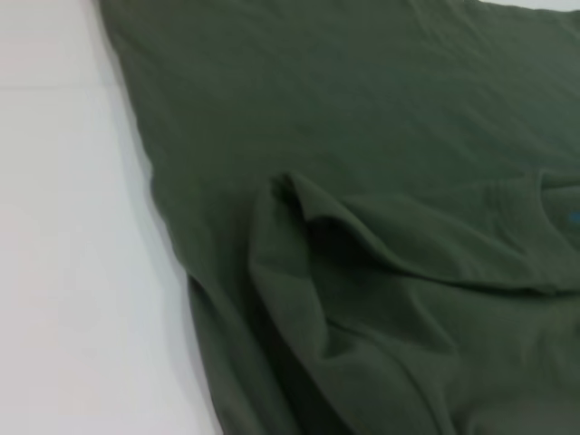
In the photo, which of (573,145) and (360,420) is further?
(573,145)

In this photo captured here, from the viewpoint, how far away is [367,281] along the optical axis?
0.873 feet

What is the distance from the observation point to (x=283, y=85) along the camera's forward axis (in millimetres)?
358

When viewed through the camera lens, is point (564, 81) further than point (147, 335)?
Yes

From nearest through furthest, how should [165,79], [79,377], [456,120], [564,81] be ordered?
[79,377], [165,79], [456,120], [564,81]

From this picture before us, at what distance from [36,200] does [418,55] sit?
311mm

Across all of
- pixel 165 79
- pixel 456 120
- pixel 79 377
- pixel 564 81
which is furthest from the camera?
pixel 564 81

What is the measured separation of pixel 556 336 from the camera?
0.277 m

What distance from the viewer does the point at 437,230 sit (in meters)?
0.306

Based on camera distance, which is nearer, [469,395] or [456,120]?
[469,395]

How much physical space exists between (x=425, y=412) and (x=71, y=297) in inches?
5.86

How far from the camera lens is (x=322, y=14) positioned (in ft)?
1.434

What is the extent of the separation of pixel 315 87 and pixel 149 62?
107 millimetres

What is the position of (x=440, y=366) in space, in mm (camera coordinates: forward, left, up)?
(242, -68, -63)

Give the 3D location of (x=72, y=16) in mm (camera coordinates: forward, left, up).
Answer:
(344, 130, 126)

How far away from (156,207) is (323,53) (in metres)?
0.199

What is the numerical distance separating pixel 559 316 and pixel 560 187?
116 mm

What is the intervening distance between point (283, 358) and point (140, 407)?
2.31 inches

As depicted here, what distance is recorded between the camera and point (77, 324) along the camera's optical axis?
0.704 ft

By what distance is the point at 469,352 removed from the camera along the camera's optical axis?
25.3 cm

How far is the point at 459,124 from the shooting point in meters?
0.386

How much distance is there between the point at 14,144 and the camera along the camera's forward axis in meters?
0.264

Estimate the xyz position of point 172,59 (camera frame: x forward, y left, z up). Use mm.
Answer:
(343, 68, 100)
